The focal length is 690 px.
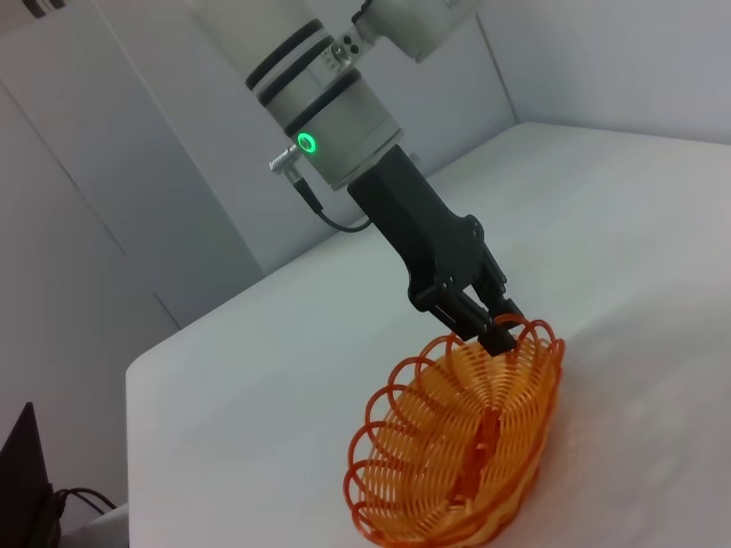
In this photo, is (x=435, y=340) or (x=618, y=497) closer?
(x=618, y=497)

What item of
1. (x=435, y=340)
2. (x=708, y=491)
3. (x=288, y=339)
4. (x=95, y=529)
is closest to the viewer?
(x=708, y=491)

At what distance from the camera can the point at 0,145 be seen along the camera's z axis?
3.541 ft

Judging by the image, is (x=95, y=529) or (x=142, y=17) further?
(x=95, y=529)

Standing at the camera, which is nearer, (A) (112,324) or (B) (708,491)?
(B) (708,491)

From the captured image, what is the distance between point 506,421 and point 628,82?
0.446 metres

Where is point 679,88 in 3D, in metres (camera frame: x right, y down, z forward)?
(0.291, -0.178, 0.664)

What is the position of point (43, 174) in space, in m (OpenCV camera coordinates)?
(-0.523, -0.162, 1.110)

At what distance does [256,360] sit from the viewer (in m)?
0.699

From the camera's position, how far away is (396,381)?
0.544m

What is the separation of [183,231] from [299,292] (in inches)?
18.94

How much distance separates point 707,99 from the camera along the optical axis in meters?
0.637

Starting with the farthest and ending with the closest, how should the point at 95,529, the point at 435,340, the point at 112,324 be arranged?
the point at 112,324 → the point at 95,529 → the point at 435,340

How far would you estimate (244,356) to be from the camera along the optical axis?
2.366 ft

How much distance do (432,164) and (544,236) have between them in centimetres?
36.2

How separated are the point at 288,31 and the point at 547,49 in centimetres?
52.6

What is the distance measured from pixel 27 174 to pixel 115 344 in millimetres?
324

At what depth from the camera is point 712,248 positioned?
502mm

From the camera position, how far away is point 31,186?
1111mm

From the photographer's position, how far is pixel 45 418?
123.5 centimetres

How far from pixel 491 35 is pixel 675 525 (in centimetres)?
73.8

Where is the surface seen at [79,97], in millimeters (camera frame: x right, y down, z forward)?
(-458, -278, 1089)

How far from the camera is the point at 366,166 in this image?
1.311 feet
